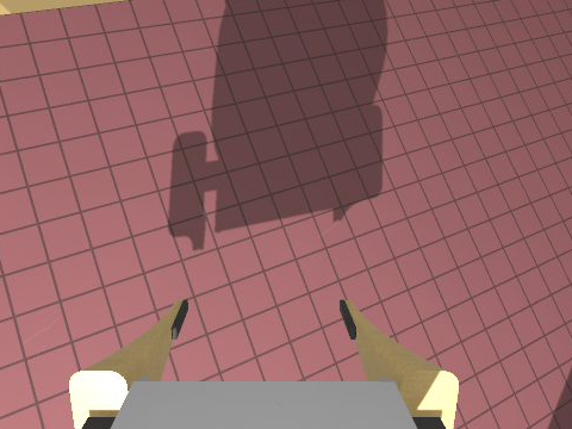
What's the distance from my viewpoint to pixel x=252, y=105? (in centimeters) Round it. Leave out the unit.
24

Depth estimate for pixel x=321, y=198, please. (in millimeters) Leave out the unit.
235

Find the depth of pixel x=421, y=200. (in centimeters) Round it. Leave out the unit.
26

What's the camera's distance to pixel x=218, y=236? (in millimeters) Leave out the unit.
211

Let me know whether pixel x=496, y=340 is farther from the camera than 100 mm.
Yes

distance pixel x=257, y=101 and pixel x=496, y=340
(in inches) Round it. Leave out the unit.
8

